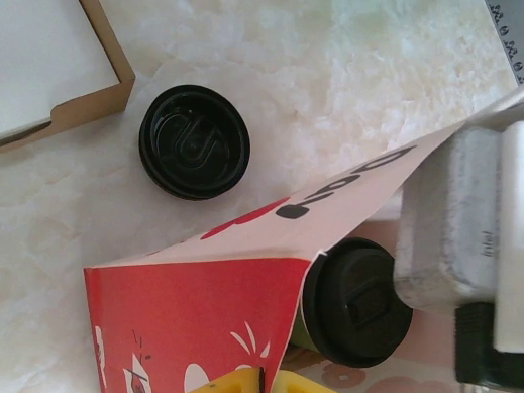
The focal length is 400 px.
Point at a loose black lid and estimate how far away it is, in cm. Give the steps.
Position in the image: (194, 141)
Edge pixels: (194, 85), (194, 200)
Size in the image = 200 − 85 = 115 px
Actual size ≈ 9.2 cm
Depth = focal length × actual size ÷ size in the image = 400 × 9.2 ÷ 115 = 32.0 cm
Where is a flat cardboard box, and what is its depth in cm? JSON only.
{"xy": [16, 61], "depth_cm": 26.9}
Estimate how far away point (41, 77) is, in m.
0.276
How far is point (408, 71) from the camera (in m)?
0.475
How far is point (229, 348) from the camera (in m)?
0.110
